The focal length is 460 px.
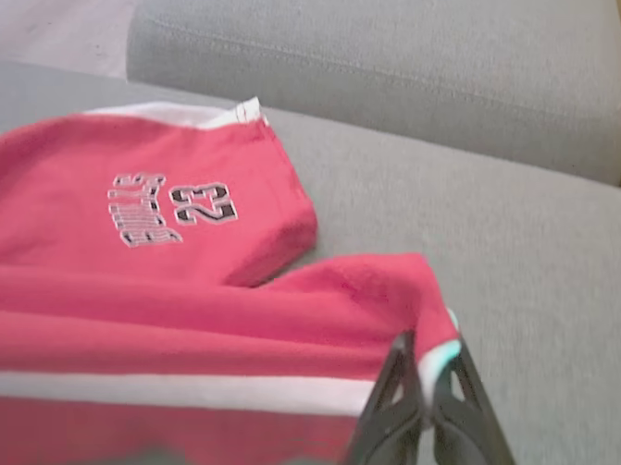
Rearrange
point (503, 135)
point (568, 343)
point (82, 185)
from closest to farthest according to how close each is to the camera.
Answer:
1. point (568, 343)
2. point (82, 185)
3. point (503, 135)

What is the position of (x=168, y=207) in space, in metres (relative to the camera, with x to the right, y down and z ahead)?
(-0.077, -0.012, 0.288)

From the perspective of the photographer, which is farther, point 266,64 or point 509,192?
point 266,64

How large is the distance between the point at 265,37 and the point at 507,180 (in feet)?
0.978

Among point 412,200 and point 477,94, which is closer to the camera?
point 412,200

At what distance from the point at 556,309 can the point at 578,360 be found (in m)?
0.037

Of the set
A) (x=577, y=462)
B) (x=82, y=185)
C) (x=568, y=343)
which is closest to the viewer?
(x=577, y=462)

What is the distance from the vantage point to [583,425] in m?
0.215

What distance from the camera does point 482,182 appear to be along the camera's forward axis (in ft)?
1.124

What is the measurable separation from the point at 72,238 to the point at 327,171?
0.523 ft

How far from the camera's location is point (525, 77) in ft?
1.600

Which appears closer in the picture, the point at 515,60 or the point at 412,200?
the point at 412,200

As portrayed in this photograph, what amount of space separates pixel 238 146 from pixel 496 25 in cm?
37.9

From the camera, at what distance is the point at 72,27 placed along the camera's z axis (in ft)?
4.002

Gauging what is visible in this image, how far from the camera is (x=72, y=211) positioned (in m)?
0.280

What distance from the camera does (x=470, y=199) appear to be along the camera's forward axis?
1.078 ft

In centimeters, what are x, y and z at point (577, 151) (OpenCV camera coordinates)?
(28.5, -9.3, 46.2)

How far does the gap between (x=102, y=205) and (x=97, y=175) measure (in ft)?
0.089

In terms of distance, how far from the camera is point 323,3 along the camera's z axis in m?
0.541

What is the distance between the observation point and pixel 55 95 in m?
0.398

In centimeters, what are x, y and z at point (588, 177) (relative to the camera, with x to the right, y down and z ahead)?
(30.3, -6.7, 46.6)

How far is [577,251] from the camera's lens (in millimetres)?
297

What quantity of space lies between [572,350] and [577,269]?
0.223 ft
